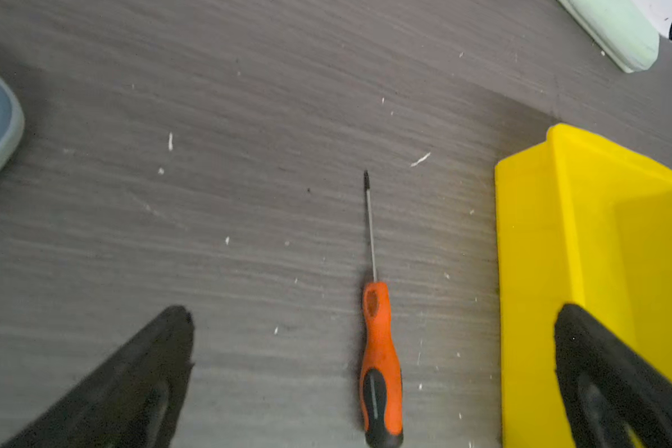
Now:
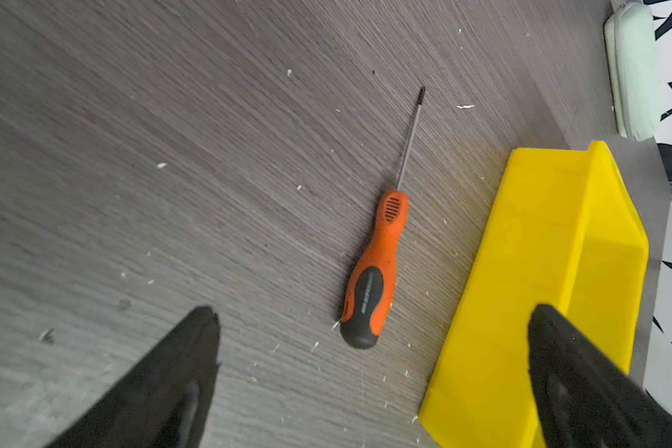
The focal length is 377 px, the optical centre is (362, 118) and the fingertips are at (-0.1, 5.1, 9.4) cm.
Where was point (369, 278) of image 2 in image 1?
[371, 381]
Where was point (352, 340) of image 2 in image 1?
out of view
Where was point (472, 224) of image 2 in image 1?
[480, 260]
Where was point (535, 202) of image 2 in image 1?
[526, 211]
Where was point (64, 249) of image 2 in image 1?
out of view
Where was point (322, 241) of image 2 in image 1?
[319, 365]
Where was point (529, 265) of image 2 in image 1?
[540, 279]
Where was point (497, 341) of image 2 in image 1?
[541, 369]
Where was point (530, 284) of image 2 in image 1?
[547, 296]
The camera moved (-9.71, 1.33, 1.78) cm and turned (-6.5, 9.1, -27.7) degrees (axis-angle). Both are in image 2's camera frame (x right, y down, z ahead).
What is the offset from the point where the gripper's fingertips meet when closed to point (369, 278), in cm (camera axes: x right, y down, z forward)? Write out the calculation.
In image 1: (371, 381)
Lens distortion: small
Corrected for the turn = (371, 381) rotated by (6.5, -9.1, 27.7) degrees = (205, 292)
Shift in x = 205 - 369 = -164 px
Pixels from centre = 205 - 362 = -157 px
Depth = (focal length * move right - pixels from centre * move ahead) / shift = (377 * (-9.71) - (-157) * 1.78) / (-164) = (-3660.67 - (-279.46)) / (-164) = -3381.21 / (-164) = 20.6 cm
Right of the camera ≈ 0.4 cm
Down from the camera ≈ 8.2 cm
From the fingertips = (right, down, depth) - fingertips = (0.4, 8.2, 20.6) - (-0.1, 5.1, 9.4) = (0.5, 3.1, 11.2) cm
Between the fingers? no
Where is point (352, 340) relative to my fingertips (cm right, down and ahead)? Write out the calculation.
In image 1: out of view, so can't triangulate
Depth by eye ≈ 20.8 cm
Right of the camera ≈ -0.6 cm
Down from the camera ≈ 11.5 cm
From the fingertips = (right, down, depth) - fingertips = (-0.6, 11.5, 20.8) - (-0.1, 5.1, 9.4) = (-0.5, 6.4, 11.4) cm
Between the fingers? no
